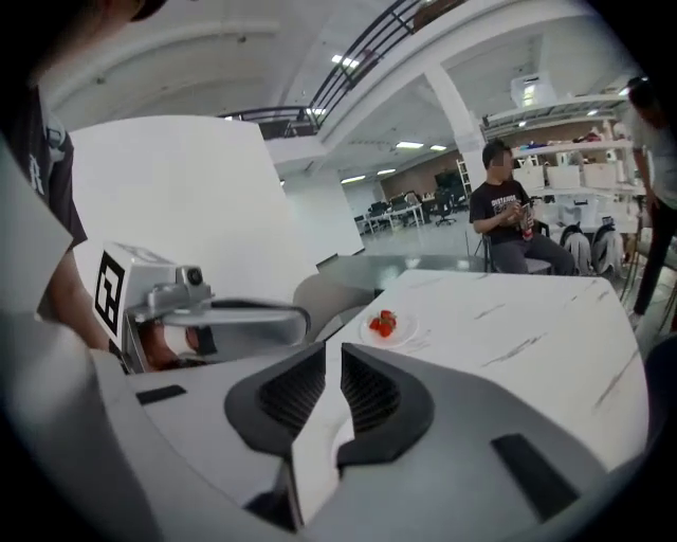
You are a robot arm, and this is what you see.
Question: I need to know which of the spot at [223, 330] and the spot at [461, 342] is farther from the camera.
Answer: the spot at [461, 342]

Question: Estimate depth: the spot at [201, 346].
Answer: about 78 millimetres

Question: How far into the scene is the spot at [371, 190], counting from the camera?
Answer: about 5026 millimetres

Question: Guess how far the spot at [355, 141] is from the lens.
Answer: about 2896 millimetres

Question: depth of the spot at [317, 233]
Answer: about 4055 millimetres

Question: What's the straight distance from the spot at [223, 330] over to the spot at [371, 190]?
Answer: about 5747 millimetres

Question: What distance is the spot at [310, 396] from the camera at?
Answer: about 86 millimetres

